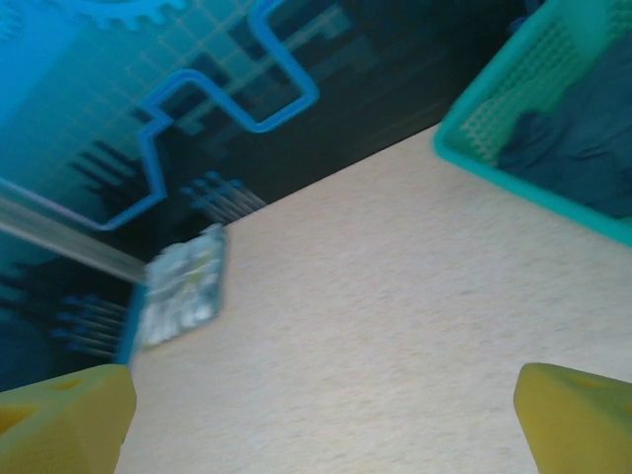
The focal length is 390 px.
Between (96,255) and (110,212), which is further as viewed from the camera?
(96,255)

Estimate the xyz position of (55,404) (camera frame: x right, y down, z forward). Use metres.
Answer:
(-0.048, 0.030, 0.071)

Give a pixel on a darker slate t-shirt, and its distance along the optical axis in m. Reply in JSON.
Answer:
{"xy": [583, 138], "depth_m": 0.415}

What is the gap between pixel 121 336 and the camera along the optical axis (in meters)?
0.905

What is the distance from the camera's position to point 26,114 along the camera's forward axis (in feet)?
1.945

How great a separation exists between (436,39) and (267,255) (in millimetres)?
429

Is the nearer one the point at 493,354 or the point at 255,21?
the point at 493,354

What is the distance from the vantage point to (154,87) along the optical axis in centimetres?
55.3

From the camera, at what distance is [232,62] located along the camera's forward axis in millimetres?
521

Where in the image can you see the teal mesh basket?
(494, 109)

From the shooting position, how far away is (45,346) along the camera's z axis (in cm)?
77.5

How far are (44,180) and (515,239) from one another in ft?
2.620

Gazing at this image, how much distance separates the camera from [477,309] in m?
0.433

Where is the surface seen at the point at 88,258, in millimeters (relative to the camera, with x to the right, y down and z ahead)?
(-525, 40, 878)

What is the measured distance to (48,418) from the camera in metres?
0.067

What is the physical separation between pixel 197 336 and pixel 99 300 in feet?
1.090

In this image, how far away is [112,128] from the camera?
618 mm

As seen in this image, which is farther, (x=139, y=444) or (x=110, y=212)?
(x=110, y=212)

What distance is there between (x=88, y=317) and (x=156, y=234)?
24.0 centimetres
